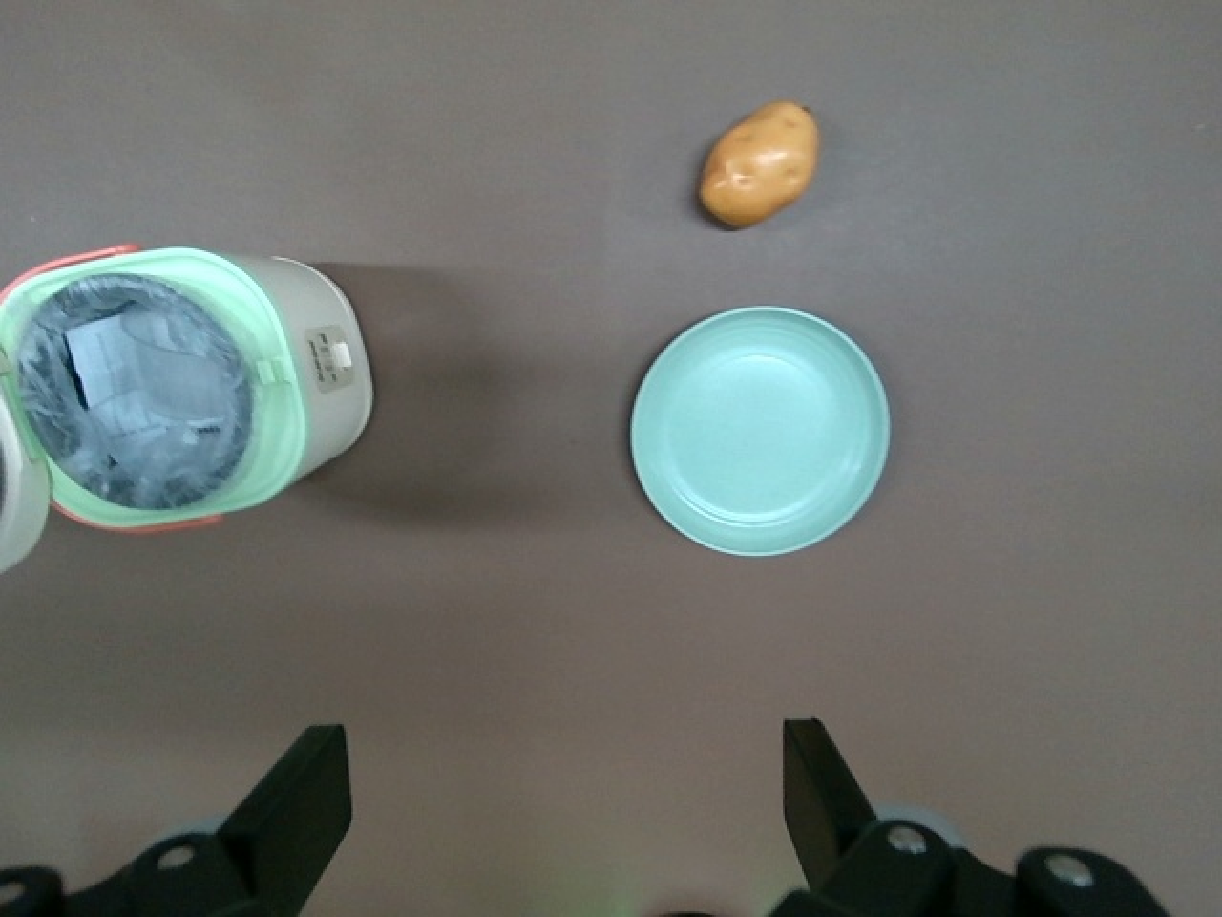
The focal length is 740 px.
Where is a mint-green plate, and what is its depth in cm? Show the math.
Pixel: (760, 421)
Endpoints: (631, 430), (888, 430)
Size in the image = 888 - 631 = 257 px
Actual size ≈ 20.0 cm
Distance from the camera = focal length * actual size / size in the image = 740 * 20.0 / 257 = 57.6 cm
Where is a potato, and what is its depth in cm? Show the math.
Pixel: (760, 163)
Endpoints: (703, 203), (816, 128)
Size in the image = sqrt((816 - 703)^2 + (203 - 128)^2) = 136 px
Actual size ≈ 9.0 cm
Distance from the camera = focal length * actual size / size in the image = 740 * 9.0 / 136 = 49.0 cm
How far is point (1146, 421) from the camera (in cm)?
58.1
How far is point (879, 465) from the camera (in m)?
0.575
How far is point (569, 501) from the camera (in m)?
0.617
